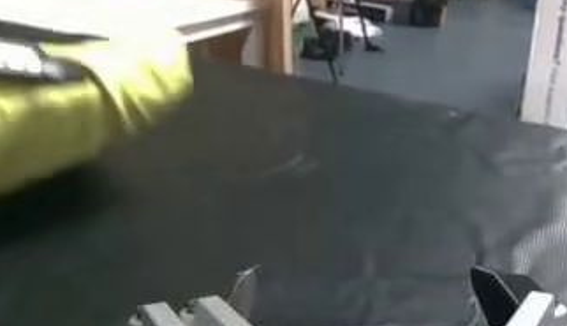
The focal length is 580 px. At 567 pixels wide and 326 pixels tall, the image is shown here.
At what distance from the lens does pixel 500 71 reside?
3.85 m

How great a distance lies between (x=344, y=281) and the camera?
14.60 inches

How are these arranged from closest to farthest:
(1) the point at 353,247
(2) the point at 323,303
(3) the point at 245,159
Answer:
(2) the point at 323,303
(1) the point at 353,247
(3) the point at 245,159

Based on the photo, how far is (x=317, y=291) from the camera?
362mm

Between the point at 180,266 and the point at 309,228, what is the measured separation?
0.10 meters

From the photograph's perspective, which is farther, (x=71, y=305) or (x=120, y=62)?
(x=120, y=62)

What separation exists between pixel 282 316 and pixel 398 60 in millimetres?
3933

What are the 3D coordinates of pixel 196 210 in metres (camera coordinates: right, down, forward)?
(-0.065, 0.036, 0.453)

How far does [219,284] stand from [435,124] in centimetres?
35.2

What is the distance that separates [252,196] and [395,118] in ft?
0.77

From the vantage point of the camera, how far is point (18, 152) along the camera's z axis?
1.231 ft

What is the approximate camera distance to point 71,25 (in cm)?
108.7

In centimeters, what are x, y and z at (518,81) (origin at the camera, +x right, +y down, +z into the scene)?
(153.8, -52.8, 364.6)

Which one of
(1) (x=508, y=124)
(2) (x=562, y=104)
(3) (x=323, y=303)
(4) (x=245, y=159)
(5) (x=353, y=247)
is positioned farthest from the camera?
(2) (x=562, y=104)

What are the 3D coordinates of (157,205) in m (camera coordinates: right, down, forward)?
(-0.096, 0.032, 0.462)

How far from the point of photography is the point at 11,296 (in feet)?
1.19

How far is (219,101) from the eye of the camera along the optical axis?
0.69 meters

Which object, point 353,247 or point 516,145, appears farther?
point 516,145

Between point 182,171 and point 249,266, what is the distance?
0.16m

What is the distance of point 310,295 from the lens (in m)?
0.36

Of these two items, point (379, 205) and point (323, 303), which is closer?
point (323, 303)

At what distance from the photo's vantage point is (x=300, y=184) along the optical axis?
0.49 m

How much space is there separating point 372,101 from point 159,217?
1.114 feet
